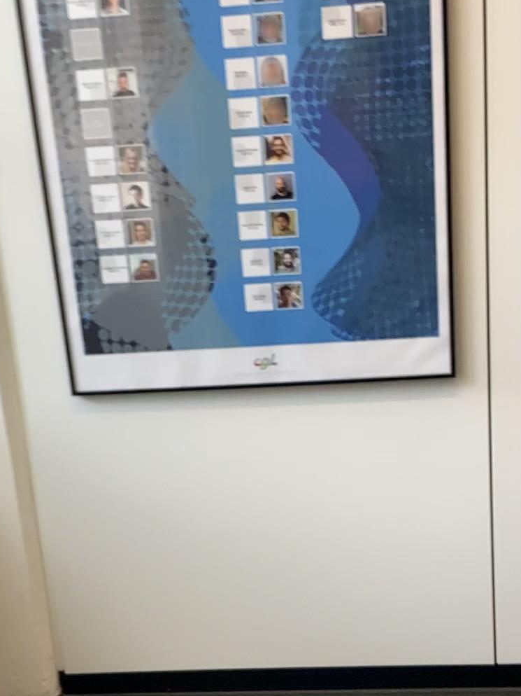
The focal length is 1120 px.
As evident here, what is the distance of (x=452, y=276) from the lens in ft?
8.36

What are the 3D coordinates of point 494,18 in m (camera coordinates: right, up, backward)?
(0.49, 0.69, -2.40)

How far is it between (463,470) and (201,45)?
1.15m

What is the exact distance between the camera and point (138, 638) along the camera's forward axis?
2878mm

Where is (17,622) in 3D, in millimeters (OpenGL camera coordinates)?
(-627, -708, -2878)

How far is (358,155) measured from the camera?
2.49 meters

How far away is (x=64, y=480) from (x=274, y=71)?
1110 millimetres

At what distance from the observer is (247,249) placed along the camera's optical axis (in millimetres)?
2563

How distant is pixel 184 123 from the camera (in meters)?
2.51

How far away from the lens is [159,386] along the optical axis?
106 inches

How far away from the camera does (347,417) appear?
2.68 meters

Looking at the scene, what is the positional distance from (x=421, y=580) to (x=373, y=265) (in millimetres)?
804

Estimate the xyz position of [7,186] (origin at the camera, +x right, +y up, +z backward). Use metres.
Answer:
(-0.58, 0.37, -2.60)

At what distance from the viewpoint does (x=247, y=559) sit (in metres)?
2.79

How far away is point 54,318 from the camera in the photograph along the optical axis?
8.75ft
